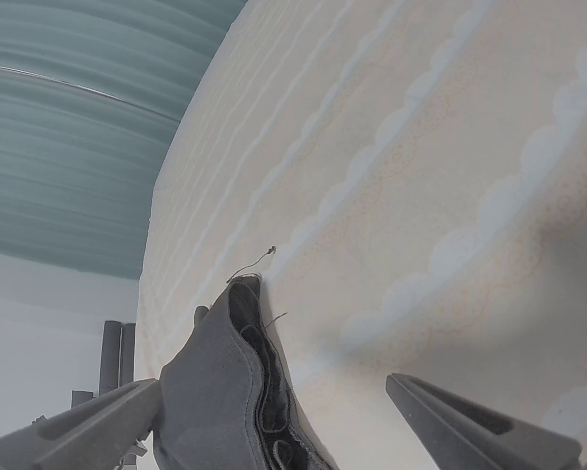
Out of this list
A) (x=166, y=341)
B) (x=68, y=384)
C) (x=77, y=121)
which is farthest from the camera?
(x=68, y=384)

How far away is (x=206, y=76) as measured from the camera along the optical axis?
0.868m

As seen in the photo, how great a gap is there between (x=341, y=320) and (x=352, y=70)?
0.179 metres

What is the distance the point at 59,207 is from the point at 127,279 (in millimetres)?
977

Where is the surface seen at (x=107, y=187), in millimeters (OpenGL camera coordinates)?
(-1299, 365, -1438)

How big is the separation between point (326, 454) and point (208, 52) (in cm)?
161.1

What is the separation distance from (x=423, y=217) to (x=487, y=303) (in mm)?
46

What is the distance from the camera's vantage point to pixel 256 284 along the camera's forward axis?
18.7 cm

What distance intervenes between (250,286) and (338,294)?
82mm

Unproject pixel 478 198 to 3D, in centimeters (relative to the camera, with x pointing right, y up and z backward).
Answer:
(7.6, 1.6, -8.9)

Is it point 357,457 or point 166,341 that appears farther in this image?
point 166,341

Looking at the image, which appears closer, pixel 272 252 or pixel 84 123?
pixel 272 252

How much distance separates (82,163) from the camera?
1.254 metres

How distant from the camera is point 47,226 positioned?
137.5 cm

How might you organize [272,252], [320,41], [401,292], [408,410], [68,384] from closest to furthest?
[408,410]
[401,292]
[272,252]
[320,41]
[68,384]

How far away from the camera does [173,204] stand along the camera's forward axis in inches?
22.46

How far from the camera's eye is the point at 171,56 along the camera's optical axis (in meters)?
1.090

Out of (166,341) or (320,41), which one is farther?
(166,341)

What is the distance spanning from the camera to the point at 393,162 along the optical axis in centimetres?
12.5

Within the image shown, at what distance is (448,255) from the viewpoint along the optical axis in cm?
9.3

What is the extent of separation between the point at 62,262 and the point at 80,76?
1606 mm

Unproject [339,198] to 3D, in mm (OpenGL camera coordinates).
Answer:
(28, 22, -150)

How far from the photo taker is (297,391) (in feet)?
0.424
